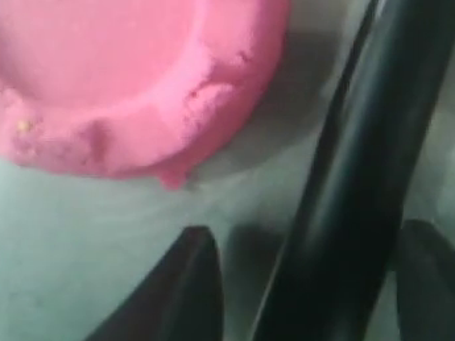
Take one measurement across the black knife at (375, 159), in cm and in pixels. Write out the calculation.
Physical size ~ 1.7 cm
Edges: (320, 139), (412, 173)
Size in pixels = sqrt((412 - 320)**2 + (173 - 139)**2) = 98 px
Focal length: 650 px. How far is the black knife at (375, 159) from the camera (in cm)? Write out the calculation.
Distance from the camera = focal length * physical size / size in pixels = 650 * 1.7 / 98 = 11.3 cm
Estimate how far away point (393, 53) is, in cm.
11.1
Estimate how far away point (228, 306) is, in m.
0.124
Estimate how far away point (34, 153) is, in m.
0.101
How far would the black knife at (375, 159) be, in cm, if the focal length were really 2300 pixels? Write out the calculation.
Distance from the camera = focal length * physical size / size in pixels = 2300 * 1.7 / 98 = 39.9 cm
